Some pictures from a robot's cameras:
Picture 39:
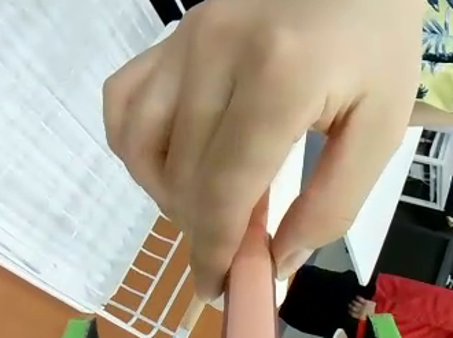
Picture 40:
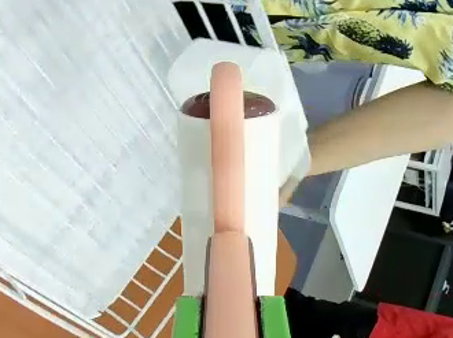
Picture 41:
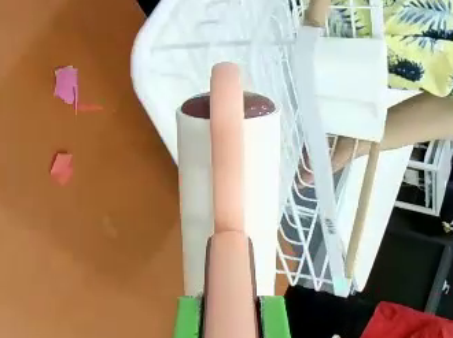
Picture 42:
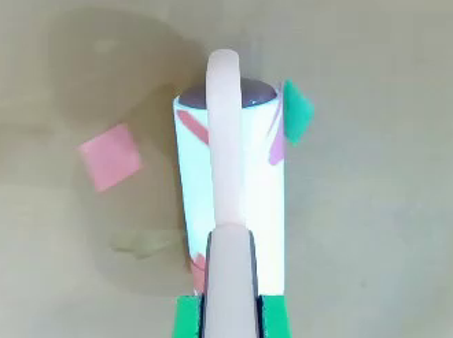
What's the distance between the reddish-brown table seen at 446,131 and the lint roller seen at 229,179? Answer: 21.4 cm
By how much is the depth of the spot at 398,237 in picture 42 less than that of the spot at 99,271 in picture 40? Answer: 25.4 cm
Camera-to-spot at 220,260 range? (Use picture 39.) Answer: 17.6 cm
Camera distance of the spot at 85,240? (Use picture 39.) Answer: 53.9 cm
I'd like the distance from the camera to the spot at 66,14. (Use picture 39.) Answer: 45.4 cm
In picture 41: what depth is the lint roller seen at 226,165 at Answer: 16.3 cm
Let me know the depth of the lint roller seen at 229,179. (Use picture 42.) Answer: 16.0 cm
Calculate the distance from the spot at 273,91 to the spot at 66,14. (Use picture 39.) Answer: 36.4 cm
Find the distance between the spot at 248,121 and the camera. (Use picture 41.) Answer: 17.7 cm
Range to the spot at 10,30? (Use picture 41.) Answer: 41.3 cm
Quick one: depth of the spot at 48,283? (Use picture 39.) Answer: 49.5 cm
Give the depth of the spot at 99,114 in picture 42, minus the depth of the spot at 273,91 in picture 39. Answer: 4.9 cm
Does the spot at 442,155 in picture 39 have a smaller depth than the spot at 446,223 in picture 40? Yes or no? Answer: yes
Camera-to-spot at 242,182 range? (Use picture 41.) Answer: 16.5 cm
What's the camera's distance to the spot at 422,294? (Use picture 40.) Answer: 481.2 cm
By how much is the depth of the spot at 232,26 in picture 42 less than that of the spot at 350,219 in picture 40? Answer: 108.4 cm
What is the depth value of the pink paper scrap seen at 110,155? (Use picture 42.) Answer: 21.5 cm
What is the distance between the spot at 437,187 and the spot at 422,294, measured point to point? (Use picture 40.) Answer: 120.1 cm
